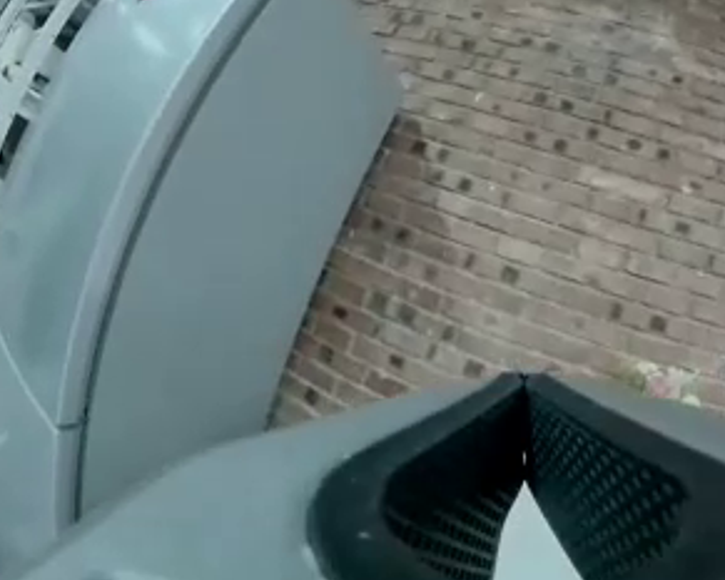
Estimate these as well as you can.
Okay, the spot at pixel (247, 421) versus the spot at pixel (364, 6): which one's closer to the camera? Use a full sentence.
Weighing the spot at pixel (247, 421) against the spot at pixel (364, 6) for camera distance, the nearer is the spot at pixel (247, 421).
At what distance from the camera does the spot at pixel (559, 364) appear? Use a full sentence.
The distance from the camera to the spot at pixel (559, 364) is 779 mm.
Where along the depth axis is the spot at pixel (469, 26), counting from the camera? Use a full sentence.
The image puts the spot at pixel (469, 26) at a depth of 926 mm.
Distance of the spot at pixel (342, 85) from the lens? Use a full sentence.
The z-distance from the camera to the spot at pixel (342, 85) is 724 mm.
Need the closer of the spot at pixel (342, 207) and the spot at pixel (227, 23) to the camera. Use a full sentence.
The nearer to the camera, of the spot at pixel (342, 207) and the spot at pixel (227, 23), is the spot at pixel (227, 23).
